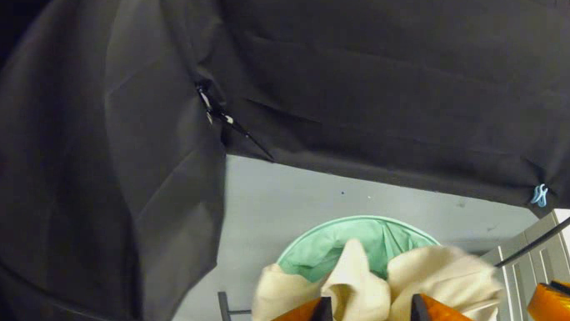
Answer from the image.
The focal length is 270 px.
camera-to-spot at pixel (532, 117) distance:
487 millimetres
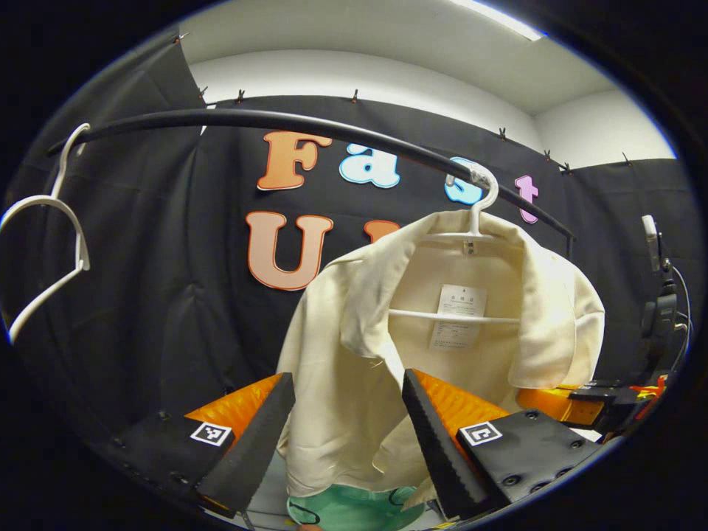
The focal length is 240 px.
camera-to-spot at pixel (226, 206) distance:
821 millimetres
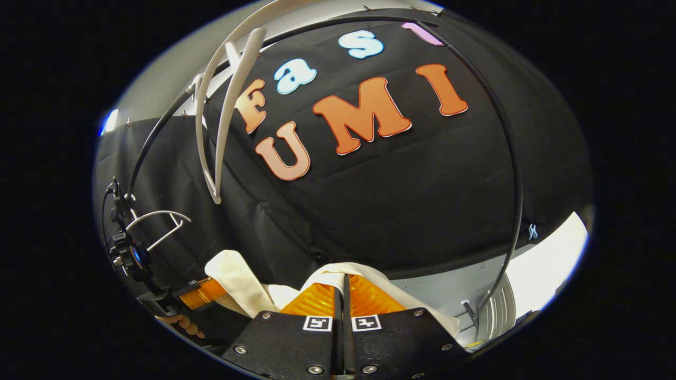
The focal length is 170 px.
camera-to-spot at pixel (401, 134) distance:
645 millimetres
